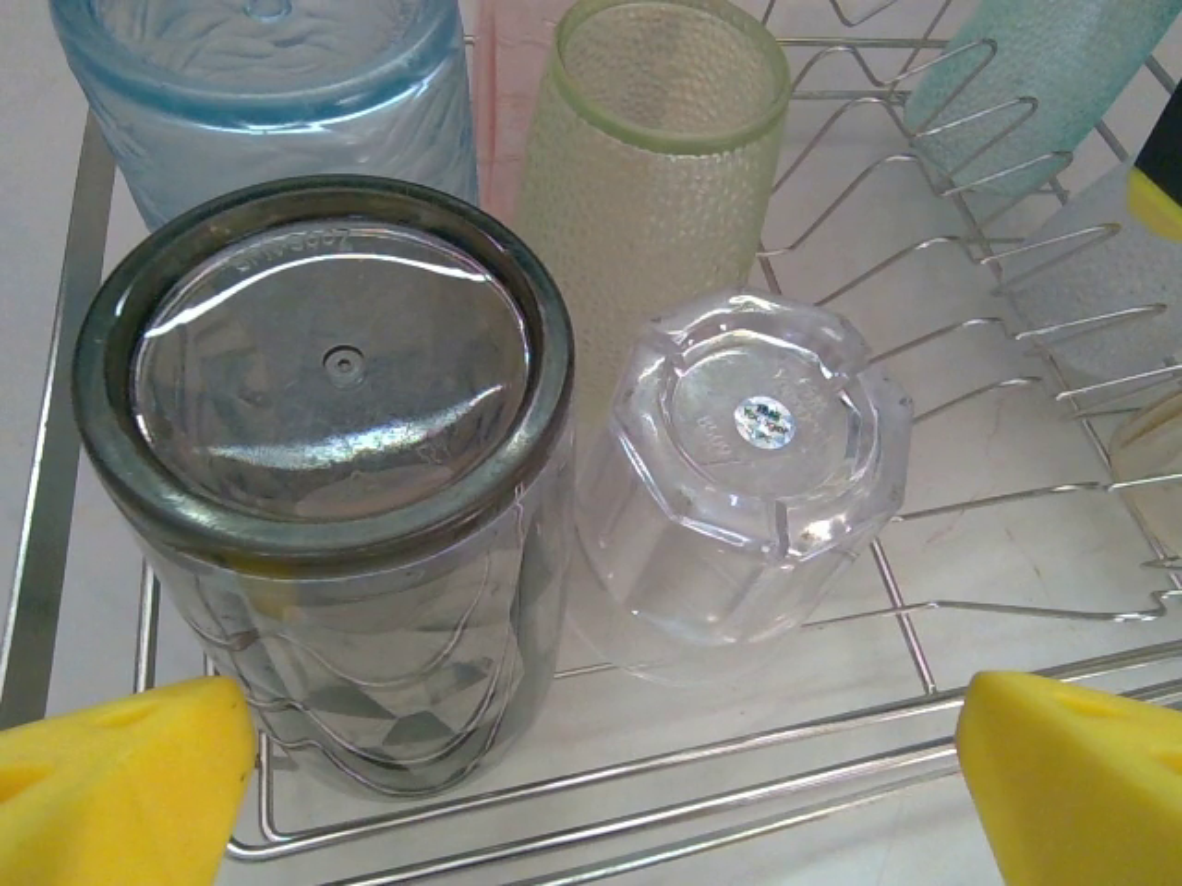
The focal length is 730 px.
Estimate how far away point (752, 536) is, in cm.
14.6
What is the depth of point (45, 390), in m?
0.252
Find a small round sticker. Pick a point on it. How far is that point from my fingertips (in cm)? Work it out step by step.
Where the fingertips would meet: pixel (604, 712), depth ≈ 9.4 cm
Small round sticker: pixel (763, 421), depth ≈ 15.6 cm
Ahead = object depth - fingertip depth = 15.6 - 9.4 = 6.2 cm
Right of the fingertips ≈ 3.5 cm
Down from the fingertips ≈ -3.9 cm
Distance = √(ahead² + right² + down²) = √(6.2² + 3.5² + (-3.9)²) = 8.1 cm
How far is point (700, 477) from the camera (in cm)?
14.9
